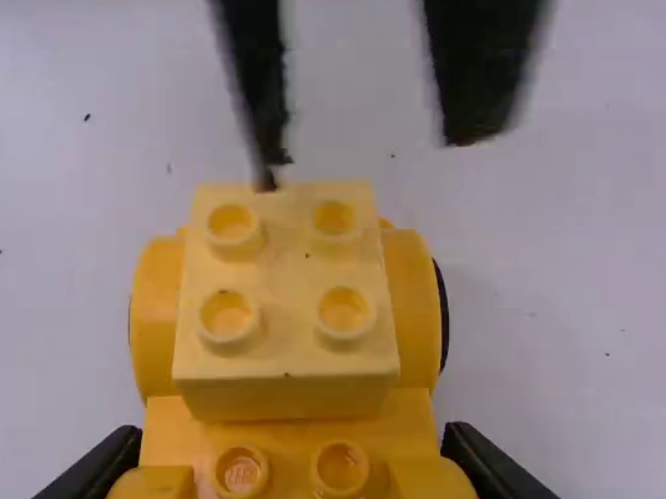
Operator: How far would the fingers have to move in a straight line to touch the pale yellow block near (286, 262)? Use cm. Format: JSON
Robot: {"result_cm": 4.1}
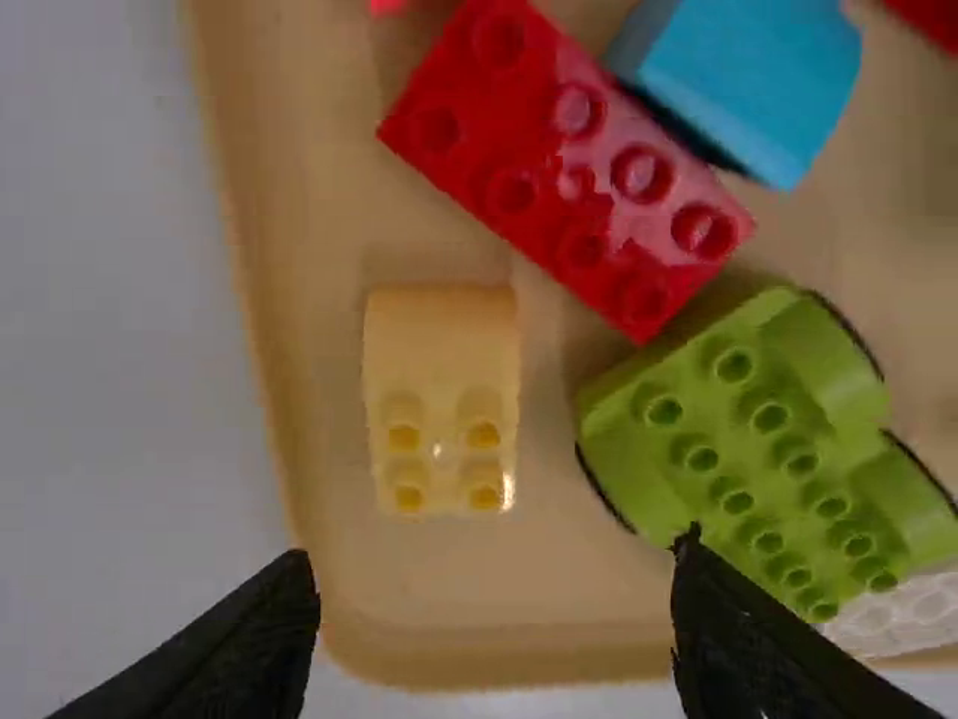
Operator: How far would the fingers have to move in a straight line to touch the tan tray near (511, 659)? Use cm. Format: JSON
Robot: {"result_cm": 10.8}
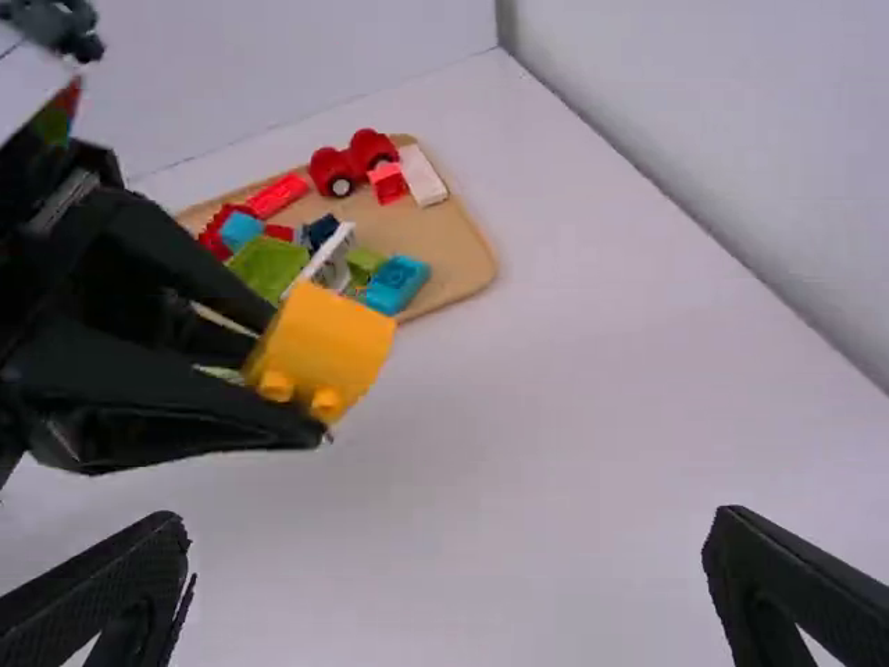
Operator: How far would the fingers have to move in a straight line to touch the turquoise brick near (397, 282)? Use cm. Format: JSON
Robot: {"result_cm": 38.5}
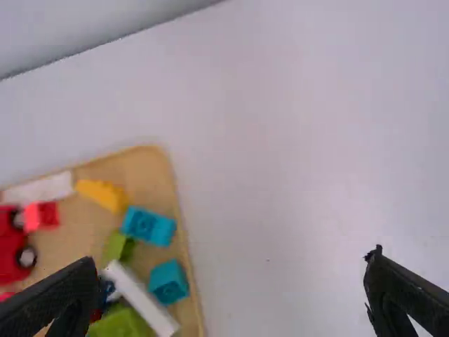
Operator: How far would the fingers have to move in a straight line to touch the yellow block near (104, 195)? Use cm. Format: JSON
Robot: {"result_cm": 26.3}
